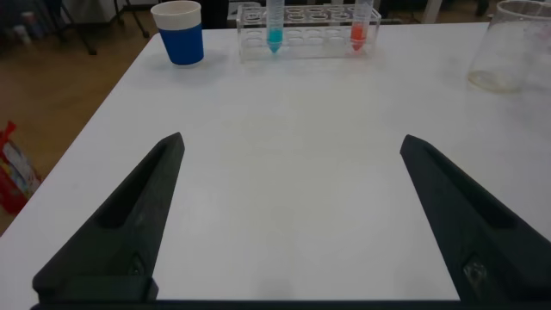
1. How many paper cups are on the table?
There is one paper cup on the table.
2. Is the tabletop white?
Yes, the tabletop is white.
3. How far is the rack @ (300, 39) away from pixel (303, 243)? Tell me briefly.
Best guess: 414 mm.
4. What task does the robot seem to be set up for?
It seems to be set up for handling tubes of colored liquid, perhaps to pour them into another container.
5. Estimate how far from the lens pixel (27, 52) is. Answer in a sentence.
It's about 2317 mm away.
